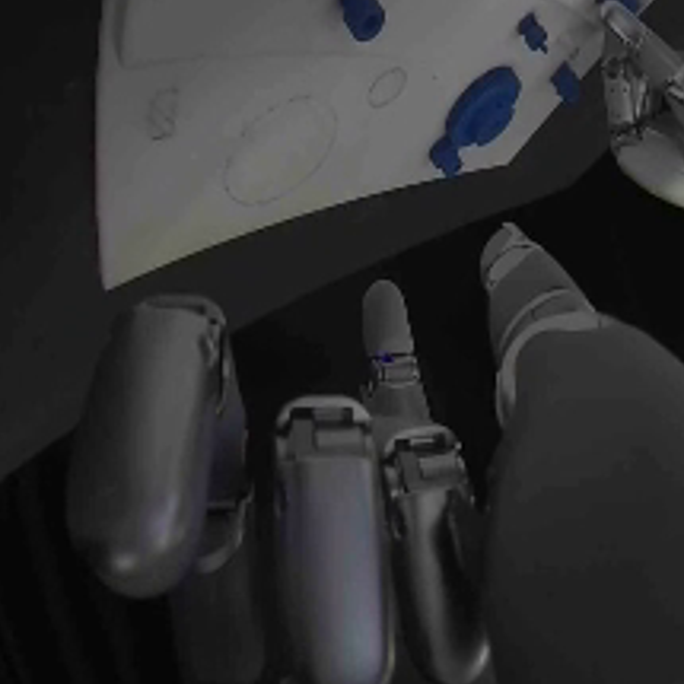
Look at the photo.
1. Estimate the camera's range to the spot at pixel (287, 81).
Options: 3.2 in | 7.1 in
7.1 in
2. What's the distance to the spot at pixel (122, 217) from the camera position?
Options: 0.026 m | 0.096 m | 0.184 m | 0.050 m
0.184 m
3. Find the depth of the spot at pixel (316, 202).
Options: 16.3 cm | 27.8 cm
27.8 cm
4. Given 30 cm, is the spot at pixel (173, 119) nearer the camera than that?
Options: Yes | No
Yes
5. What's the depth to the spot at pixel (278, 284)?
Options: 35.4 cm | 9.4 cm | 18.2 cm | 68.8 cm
35.4 cm
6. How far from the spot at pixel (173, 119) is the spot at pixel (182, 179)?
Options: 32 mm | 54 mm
32 mm
